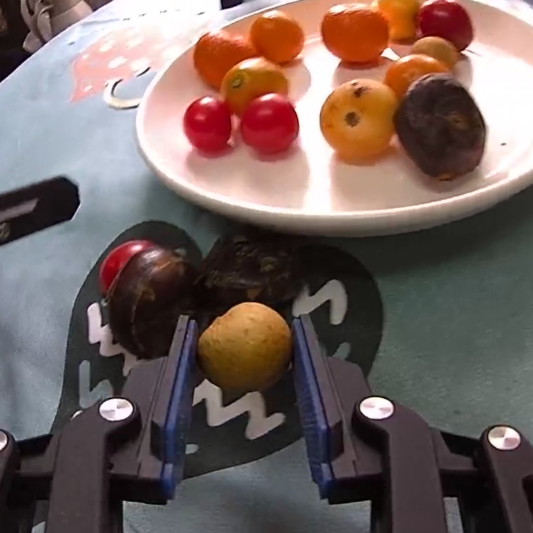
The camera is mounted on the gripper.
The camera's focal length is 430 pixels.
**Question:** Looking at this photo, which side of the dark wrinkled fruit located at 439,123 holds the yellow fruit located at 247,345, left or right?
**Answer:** Left.

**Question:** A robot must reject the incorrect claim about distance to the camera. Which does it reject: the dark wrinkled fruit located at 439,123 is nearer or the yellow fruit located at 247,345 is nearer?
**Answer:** The dark wrinkled fruit is nearer.

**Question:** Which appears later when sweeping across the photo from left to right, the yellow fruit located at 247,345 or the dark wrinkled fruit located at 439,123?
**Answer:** The dark wrinkled fruit.

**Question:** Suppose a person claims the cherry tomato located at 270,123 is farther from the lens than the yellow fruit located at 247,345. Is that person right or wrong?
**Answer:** Right.

